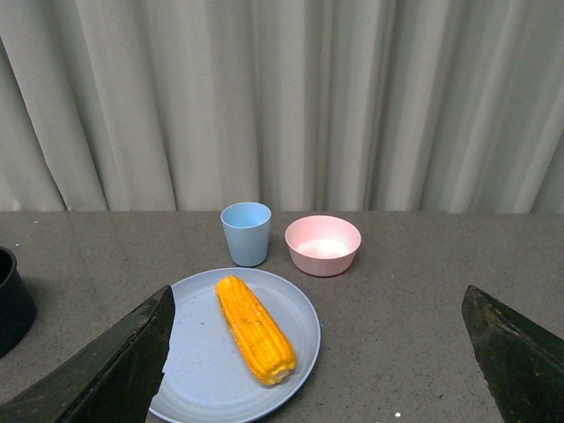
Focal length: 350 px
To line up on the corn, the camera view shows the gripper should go down.
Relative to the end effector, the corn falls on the left.
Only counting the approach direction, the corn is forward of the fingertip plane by 6.7 inches.
